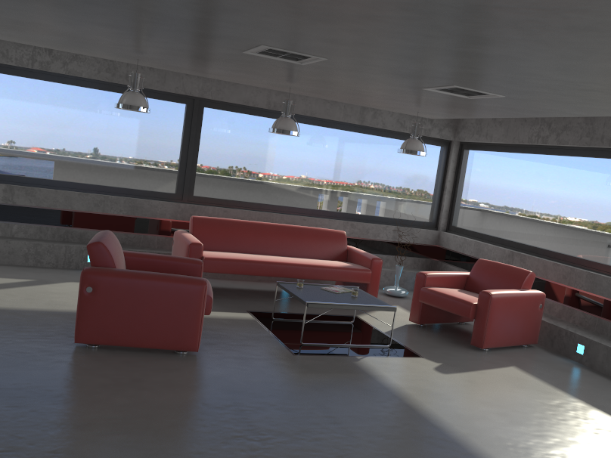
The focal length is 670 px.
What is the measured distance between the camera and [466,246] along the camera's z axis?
405 inches

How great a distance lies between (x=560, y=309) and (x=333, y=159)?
13.1ft

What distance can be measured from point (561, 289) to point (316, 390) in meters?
4.33

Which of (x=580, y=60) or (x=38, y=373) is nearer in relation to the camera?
(x=580, y=60)

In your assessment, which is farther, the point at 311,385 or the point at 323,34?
the point at 311,385

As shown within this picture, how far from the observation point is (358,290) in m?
7.26

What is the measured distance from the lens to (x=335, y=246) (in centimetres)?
943

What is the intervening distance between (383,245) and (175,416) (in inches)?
260

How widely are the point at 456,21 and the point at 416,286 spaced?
16.2 feet

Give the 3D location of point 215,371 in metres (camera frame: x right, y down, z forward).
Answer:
(-0.74, 1.16, 5.49)

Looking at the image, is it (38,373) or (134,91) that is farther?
(134,91)

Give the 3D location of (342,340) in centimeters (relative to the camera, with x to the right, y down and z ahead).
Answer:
(39, 117, 701)

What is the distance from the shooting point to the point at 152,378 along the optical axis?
5.14 m

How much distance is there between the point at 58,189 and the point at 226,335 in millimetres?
3754

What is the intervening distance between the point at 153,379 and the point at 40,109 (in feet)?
16.6

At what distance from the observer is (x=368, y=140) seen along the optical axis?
10480mm

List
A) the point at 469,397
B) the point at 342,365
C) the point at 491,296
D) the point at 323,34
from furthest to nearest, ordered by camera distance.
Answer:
the point at 491,296
the point at 342,365
the point at 469,397
the point at 323,34

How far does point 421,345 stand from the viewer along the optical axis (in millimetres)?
7224

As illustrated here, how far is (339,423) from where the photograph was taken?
473 centimetres

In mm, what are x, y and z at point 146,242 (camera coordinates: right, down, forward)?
(-2201, 184, 9352)

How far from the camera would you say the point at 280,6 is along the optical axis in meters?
3.82

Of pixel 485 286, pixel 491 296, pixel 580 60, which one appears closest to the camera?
pixel 580 60

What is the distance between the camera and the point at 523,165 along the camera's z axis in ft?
31.1
